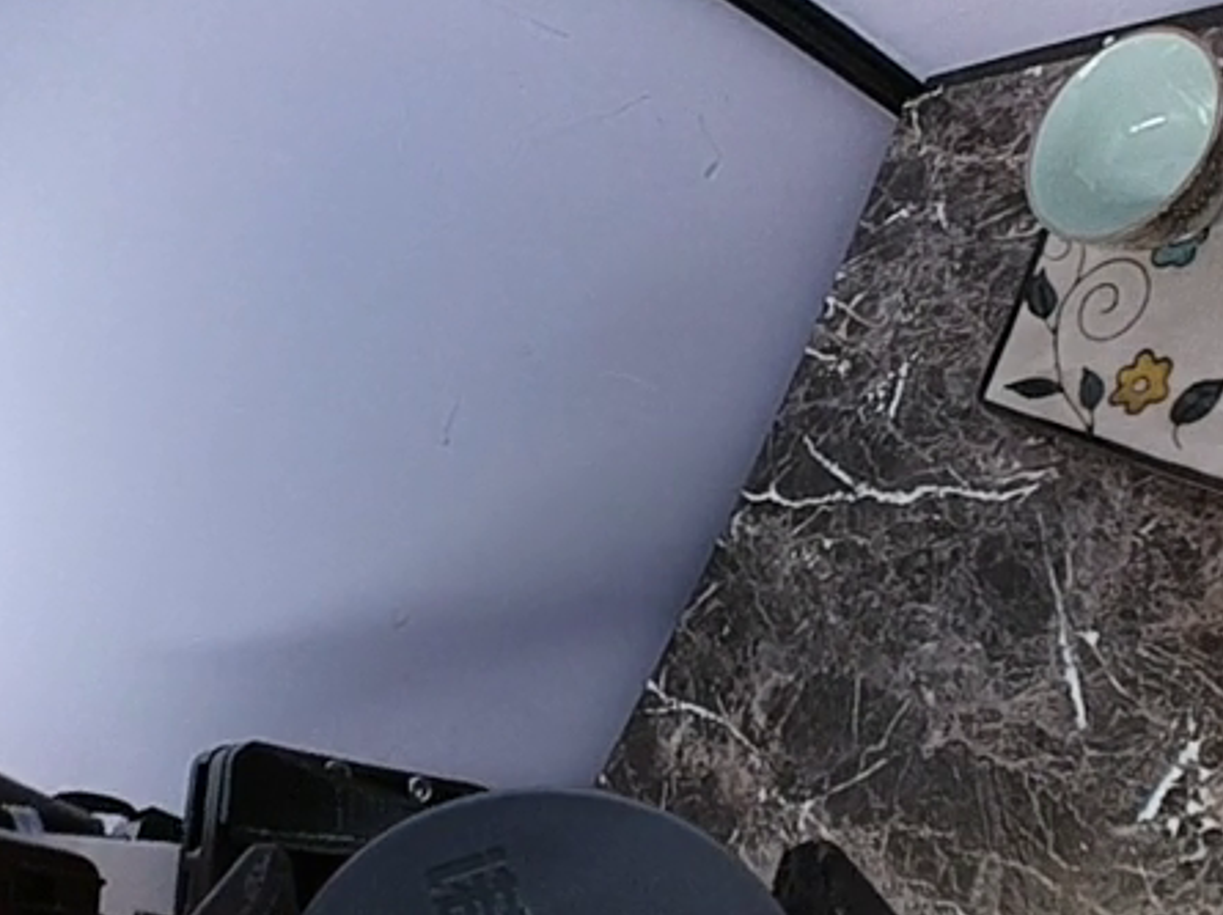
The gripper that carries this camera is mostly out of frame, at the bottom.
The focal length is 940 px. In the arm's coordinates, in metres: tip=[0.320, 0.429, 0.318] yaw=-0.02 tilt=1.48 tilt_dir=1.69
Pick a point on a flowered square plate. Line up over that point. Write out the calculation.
Flowered square plate: at (1188, 358)
Going straight down, the gripper lands at: (541, 894)
Error right in the image ≈ 0.076 m
Error up in the image ≈ 0.262 m
Image right, in the arm's axes = (cos(yaw), sin(yaw)) = (cos(-0.02), sin(-0.02)) = (1.000, -0.020)
Image up, in the arm's axes = (-sin(yaw), cos(yaw)) = (0.020, 1.000)
Move = error right × image right + error up × image up = 0.076 × (1.000, -0.020) + 0.262 × (0.020, 1.000) = (0.081, 0.260) m
New position = tip + move = (0.320, 0.429) + (0.081, 0.260) = (0.401, 0.689) m
Distance to move = √(0.081² + 0.260²) = 0.272 m
Lined up before moving (within 0.02 m)? 0.272 ≥ 0.02, so no
